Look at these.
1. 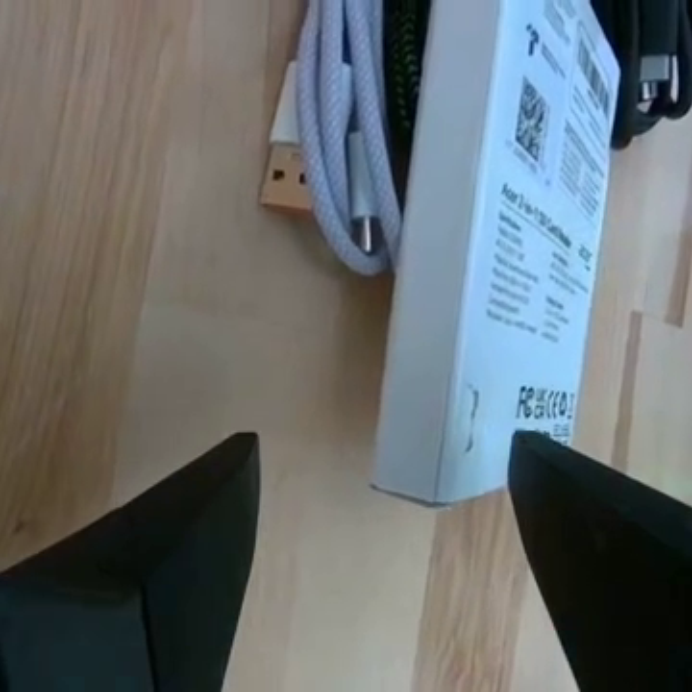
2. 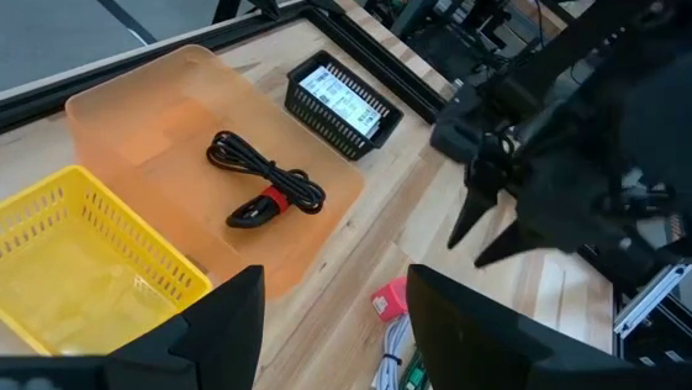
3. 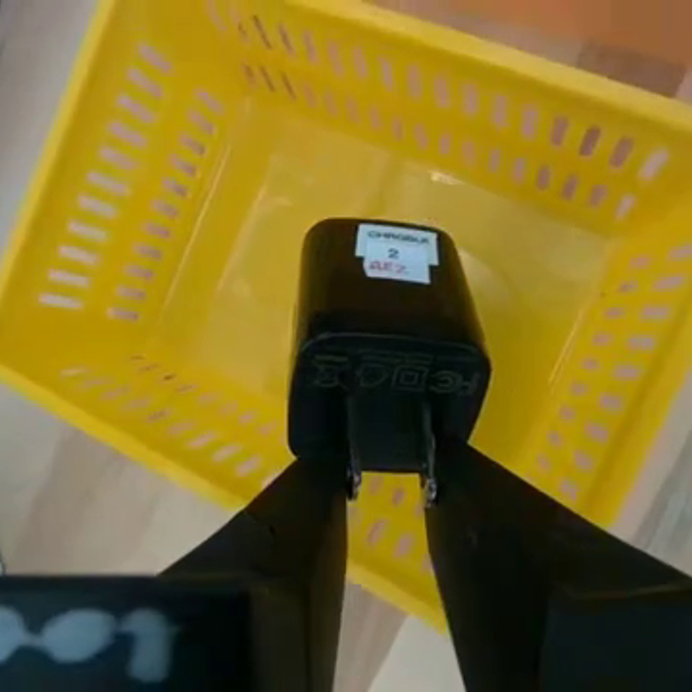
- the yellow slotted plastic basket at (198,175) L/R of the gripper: Left
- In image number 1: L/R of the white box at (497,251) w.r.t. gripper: Right
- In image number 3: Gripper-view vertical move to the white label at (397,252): Up
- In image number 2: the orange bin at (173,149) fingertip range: 0.377m
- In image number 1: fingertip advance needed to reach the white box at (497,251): 0.019m
